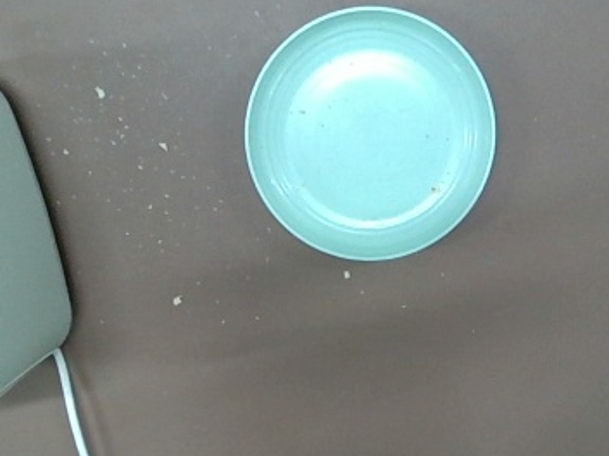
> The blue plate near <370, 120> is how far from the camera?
Approx. 0.544 m.
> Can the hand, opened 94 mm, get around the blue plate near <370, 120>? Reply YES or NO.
NO.
